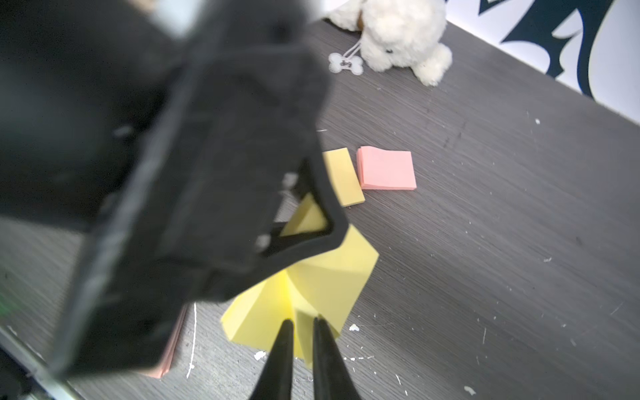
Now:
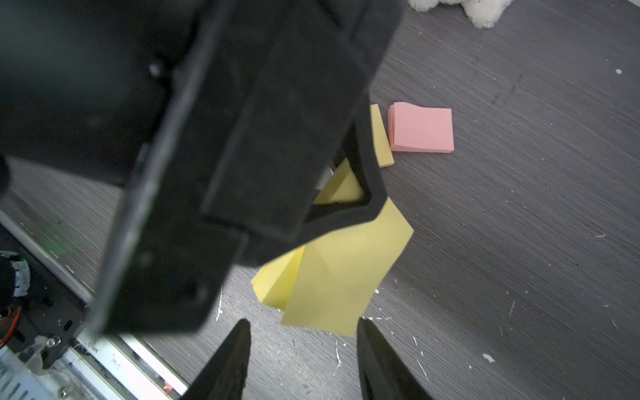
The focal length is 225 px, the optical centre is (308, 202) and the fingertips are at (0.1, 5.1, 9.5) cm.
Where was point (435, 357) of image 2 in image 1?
[419, 395]
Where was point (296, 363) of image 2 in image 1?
out of view
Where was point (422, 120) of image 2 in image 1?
[386, 161]
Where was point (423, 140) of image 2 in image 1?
[389, 178]
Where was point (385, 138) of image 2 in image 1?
[355, 178]
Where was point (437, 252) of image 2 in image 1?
[411, 284]
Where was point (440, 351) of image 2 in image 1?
[423, 388]
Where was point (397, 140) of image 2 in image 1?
[366, 179]
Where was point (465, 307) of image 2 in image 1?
[442, 338]
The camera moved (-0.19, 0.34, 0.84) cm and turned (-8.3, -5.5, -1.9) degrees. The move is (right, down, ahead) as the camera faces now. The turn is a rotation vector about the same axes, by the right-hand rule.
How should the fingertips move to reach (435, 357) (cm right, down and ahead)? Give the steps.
Match in image 1: (419, 395)
Lens distortion: small
With the camera's turn undone = (419, 395) rotated by (8.3, 5.5, 1.9) degrees = (428, 355)
Shift in x = 428 − 435 = -7 px, too small to triangulate
Estimated depth ≈ 23.9 cm
Right of the camera ≈ 13.6 cm
Down from the camera ≈ 15.4 cm
From the fingertips = (right, down, depth) − fingertips = (13.6, 15.4, 23.9) − (0.1, 5.1, 9.5) = (13.5, 10.3, 14.4) cm
Between the fingers? no
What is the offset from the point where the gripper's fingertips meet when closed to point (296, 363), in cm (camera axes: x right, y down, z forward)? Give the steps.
Match in image 1: out of view, so can't triangulate
Estimated depth ≈ 24.0 cm
Right of the camera ≈ -1.2 cm
Down from the camera ≈ 16.1 cm
From the fingertips = (right, down, depth) − fingertips = (-1.2, 16.1, 24.0) − (0.1, 5.1, 9.5) = (-1.3, 11.0, 14.5) cm
Between the fingers? no
